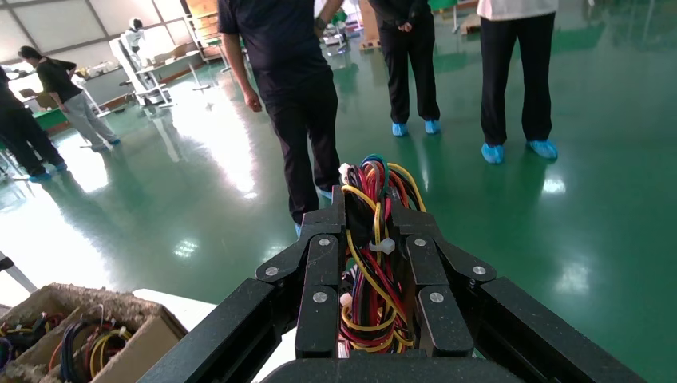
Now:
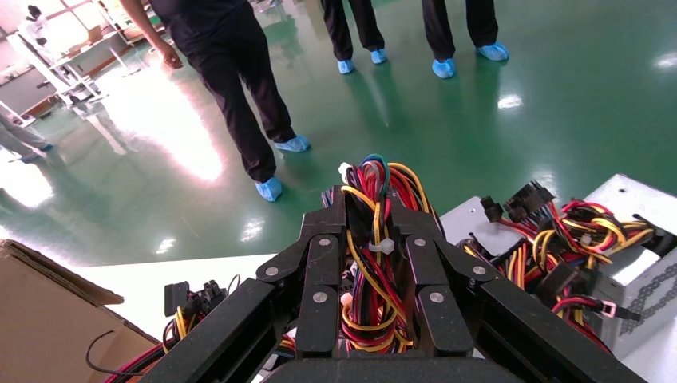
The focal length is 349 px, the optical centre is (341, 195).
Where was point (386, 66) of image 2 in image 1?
[437, 137]
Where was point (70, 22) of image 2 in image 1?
[161, 34]
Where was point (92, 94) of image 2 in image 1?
[163, 100]
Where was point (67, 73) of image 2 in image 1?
[148, 79]
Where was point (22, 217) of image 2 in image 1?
[80, 202]
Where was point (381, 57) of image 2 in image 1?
[434, 128]
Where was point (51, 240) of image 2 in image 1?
[102, 231]
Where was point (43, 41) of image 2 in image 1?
[136, 49]
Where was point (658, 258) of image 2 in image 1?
out of view
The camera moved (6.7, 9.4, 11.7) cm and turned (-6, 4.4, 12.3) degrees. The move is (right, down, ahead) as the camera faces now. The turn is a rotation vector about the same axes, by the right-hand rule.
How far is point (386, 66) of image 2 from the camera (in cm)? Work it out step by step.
Match in image 1: (437, 137)
Lens distortion: small
With the camera's turn undone = (437, 137) rotated by (6, -4.4, -12.3) degrees = (392, 84)
Shift in y = 84 - 66 = 18 px
Pixels from centre = 84 - 195 = -111 px
Depth = (focal length × move down - pixels from centre × move ahead) / shift = (349 × 9.4 - (-111) × 11.7) / 18 = (3280.6 - (-1298.7)) / 18 = 4579.3 / 18 = 254.4 cm
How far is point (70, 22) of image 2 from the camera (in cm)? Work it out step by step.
Match in image 1: (161, 34)
Lens distortion: small
With the camera's turn undone = (161, 34) rotated by (6, -4.4, -12.3) degrees = (77, 29)
Shift in x = 77 - 70 = 7 px, too small to triangulate
Depth ≈ 560.6 cm
